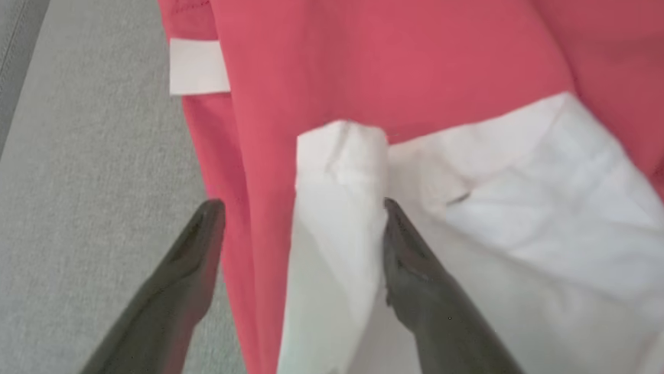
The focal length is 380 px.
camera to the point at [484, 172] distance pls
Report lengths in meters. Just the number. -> 0.103
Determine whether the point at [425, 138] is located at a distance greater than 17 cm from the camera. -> No
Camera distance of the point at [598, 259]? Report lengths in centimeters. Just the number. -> 8.3
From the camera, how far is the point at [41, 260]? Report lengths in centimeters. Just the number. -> 17.6
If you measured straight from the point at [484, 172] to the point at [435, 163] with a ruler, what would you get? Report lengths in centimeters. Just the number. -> 1.3
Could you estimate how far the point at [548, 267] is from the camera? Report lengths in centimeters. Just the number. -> 8.9
